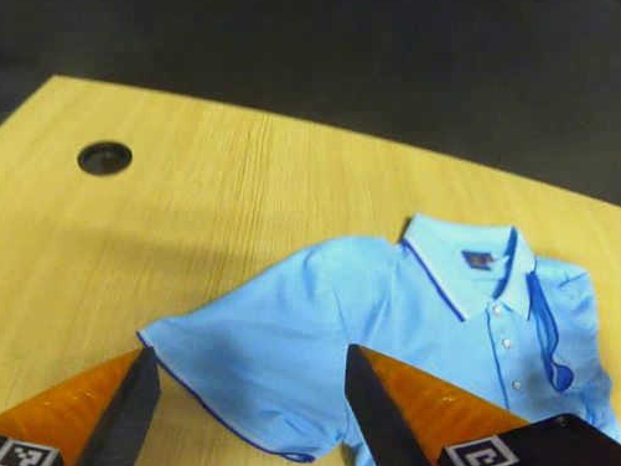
Let me know the depth of the wooden table at (55, 254). In millimeters, please. Just the number.
Answer: 248
Depth comparison between the light blue polo shirt at (400, 317) and pixel (9, 329): which is farther?
Answer: light blue polo shirt at (400, 317)
what is distance of pixel (484, 352) to the camera
In millimeters, please. Just the number.
Answer: 304
Measure how far pixel (9, 211) and the wooden table at (55, 254) are from each other. In millimeters, please. Just the number.
Answer: 67
What's the additional depth of pixel (462, 130) compared with pixel (280, 167)? In millimeters, please. Just the number.
Answer: 62
Pixel (393, 241): more than 200 mm from the lens or not?
Answer: yes
please estimate depth for pixel (9, 211)
In millimeters, please. Just the number.
Answer: 254
Depth estimate for pixel (523, 236), please. In millimeters, please. Just the number.
Answer: 436
